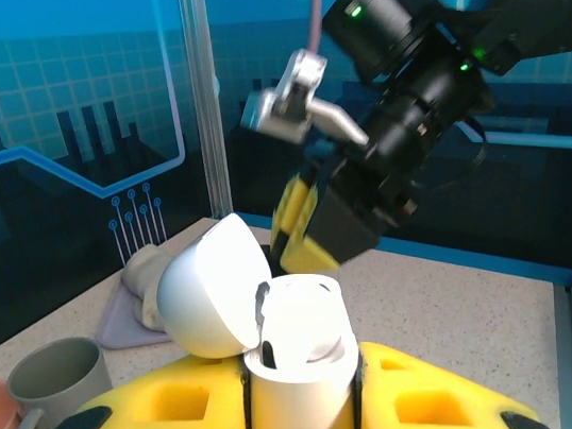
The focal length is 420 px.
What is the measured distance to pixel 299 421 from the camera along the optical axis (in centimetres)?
6.6

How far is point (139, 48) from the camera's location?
0.752 metres

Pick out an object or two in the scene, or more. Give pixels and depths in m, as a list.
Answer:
- crumpled cloth [134, 291]: 0.667 m
- white charging case [299, 331]: 0.075 m

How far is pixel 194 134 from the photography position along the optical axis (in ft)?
2.960

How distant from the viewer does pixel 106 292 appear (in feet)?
2.324

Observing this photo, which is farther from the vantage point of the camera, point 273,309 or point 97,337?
point 97,337

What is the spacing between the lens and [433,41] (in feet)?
0.981

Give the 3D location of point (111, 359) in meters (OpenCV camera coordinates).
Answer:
(-0.234, 0.195, 0.560)

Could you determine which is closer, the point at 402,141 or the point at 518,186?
the point at 402,141

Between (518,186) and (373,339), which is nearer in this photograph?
(373,339)

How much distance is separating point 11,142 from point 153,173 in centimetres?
26.6

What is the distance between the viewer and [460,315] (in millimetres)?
580

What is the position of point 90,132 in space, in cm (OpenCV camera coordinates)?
(-32.4, -13.7, 69.3)

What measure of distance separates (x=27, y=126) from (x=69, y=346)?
1.158 feet

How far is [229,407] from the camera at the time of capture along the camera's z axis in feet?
0.212

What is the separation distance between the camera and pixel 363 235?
28.6 cm

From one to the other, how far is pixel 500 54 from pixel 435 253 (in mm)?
543

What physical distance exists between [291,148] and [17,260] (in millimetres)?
517
